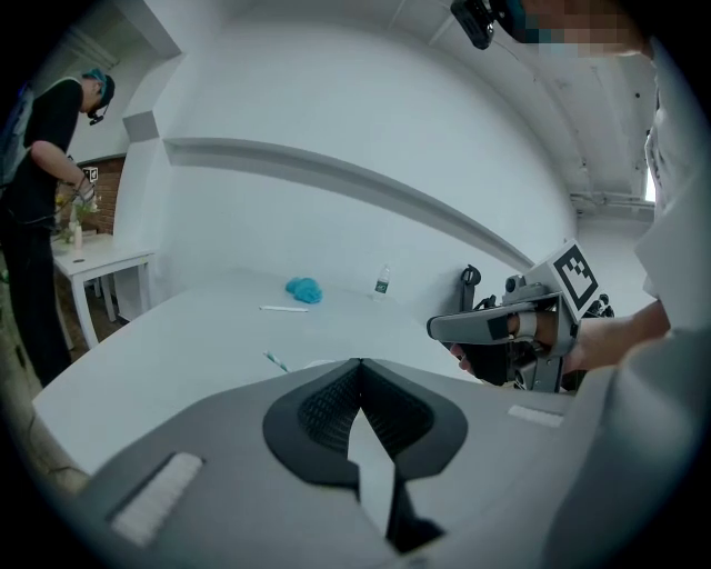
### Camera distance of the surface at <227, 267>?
The camera sees the surface at <227, 267> at a depth of 94.3 cm.

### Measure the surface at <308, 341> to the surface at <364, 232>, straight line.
A straight line from the surface at <308, 341> to the surface at <364, 232> would be 83.8 cm long.

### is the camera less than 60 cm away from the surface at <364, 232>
No

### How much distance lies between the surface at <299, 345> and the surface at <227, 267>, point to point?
The direct distance between the surface at <299, 345> and the surface at <227, 267> works out to 92.1 cm.

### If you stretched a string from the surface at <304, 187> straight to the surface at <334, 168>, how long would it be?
The segment joining the surface at <304, 187> and the surface at <334, 168> has a length of 22.3 cm.

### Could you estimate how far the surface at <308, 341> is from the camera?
The surface at <308, 341> appears at a camera distance of 43.9 cm.

